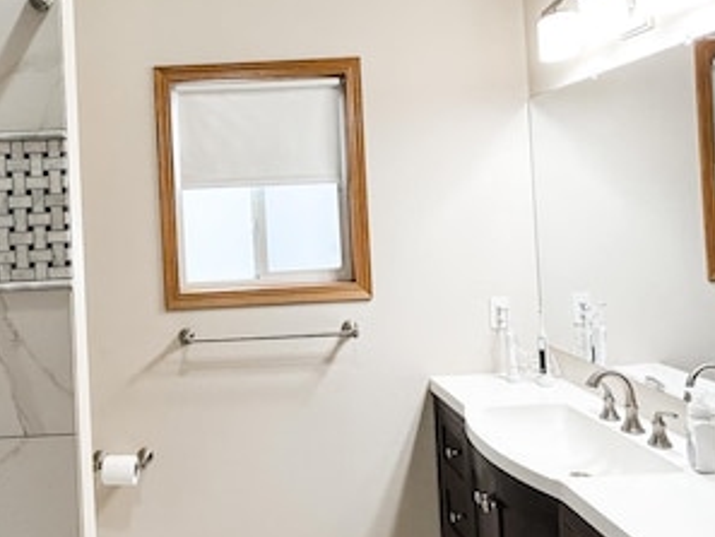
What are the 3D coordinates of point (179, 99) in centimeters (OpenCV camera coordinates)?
(-67, -64, 270)

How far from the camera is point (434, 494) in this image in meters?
2.91

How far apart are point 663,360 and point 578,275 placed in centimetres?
49

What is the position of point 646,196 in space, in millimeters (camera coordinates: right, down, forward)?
(777, -212, 2243)

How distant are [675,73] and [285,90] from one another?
1296 mm

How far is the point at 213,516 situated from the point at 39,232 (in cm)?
167

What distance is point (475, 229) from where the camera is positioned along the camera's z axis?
114 inches

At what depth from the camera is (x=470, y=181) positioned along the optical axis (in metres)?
2.88

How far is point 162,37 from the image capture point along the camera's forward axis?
2620 millimetres

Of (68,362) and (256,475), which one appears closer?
(68,362)

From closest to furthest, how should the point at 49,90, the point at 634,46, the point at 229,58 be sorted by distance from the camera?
the point at 49,90 → the point at 634,46 → the point at 229,58

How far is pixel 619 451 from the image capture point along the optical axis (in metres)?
2.18

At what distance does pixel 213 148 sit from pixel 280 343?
2.51 ft

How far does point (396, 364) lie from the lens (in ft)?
9.35

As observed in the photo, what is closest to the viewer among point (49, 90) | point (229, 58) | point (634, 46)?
point (49, 90)

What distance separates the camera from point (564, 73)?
2663mm

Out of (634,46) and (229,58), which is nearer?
(634,46)

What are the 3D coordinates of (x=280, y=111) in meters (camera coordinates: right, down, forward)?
(-0.30, -0.59, 2.77)

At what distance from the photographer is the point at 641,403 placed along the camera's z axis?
232 cm

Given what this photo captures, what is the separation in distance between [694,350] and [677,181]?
16.7 inches

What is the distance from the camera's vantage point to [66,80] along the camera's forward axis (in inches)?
56.1

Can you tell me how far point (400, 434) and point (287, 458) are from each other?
422mm

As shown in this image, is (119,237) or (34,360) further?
(119,237)
